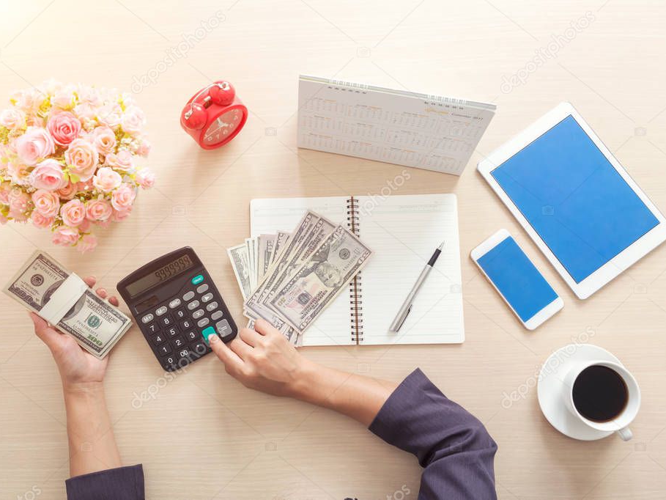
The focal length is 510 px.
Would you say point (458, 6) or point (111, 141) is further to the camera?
point (458, 6)

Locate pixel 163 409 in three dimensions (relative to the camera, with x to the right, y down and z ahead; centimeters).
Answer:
(-32, 30, 95)

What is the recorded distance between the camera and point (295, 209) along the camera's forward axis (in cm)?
101

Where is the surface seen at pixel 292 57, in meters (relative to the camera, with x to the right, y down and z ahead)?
(-0.08, -0.39, 1.04)

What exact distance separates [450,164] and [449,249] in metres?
0.17

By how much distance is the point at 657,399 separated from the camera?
995mm

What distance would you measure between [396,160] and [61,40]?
0.72m

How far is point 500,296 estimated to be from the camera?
39.4 inches

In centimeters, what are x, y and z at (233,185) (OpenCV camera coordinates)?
(-20, -13, 101)

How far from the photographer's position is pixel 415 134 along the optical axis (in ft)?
3.05

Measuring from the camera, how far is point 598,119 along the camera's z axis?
105 cm

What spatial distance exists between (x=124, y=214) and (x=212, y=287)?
0.22 meters

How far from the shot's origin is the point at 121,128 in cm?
80

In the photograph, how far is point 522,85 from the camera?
1.05 meters

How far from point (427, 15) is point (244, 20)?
0.38 m

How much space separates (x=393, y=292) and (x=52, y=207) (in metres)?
0.61

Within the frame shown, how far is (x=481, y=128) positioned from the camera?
89 cm

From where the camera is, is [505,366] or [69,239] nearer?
[69,239]

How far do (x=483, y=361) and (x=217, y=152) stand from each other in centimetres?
67

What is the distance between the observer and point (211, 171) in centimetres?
101

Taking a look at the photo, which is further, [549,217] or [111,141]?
[549,217]
